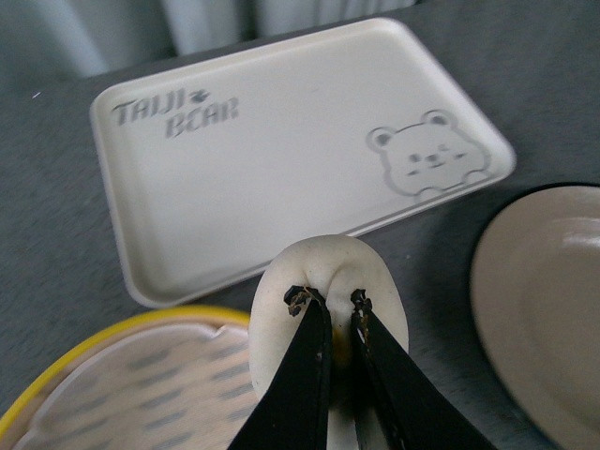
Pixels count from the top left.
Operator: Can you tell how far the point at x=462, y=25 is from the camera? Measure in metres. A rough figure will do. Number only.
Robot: 0.49
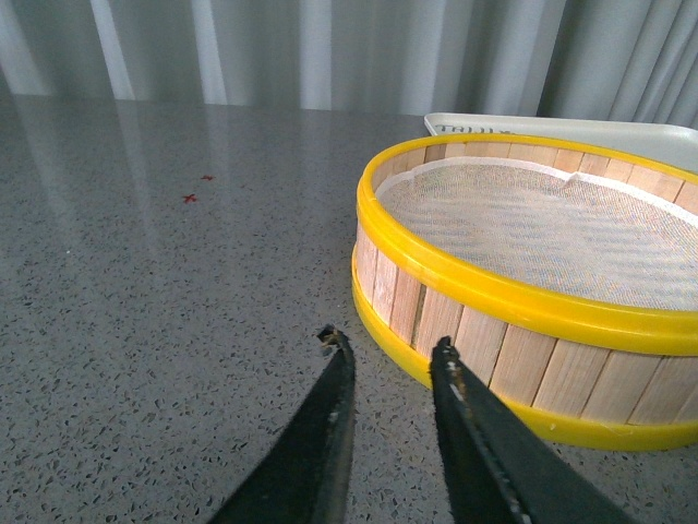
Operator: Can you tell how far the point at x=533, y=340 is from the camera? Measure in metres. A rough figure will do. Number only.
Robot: 0.16
